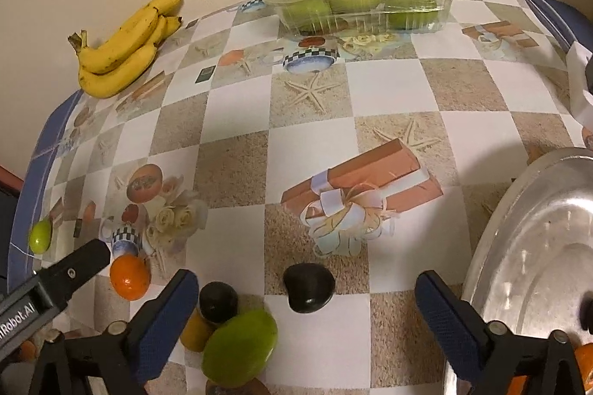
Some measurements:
Q: Is it false or true that the dark cherry near (309, 283) lies on the side of the orange fruit near (130, 277) opposite the right?
A: false
Q: If someone at the camera is told to take the leftmost of the two, which do they pick, the orange fruit near (130, 277) or the dark cherry near (309, 283)?
A: the orange fruit
